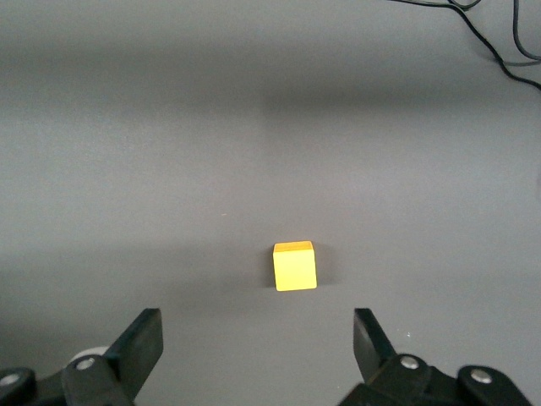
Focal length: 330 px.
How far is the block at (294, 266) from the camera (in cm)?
42.6
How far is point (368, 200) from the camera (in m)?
0.440
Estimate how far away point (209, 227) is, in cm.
45.3
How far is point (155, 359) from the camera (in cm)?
14.7
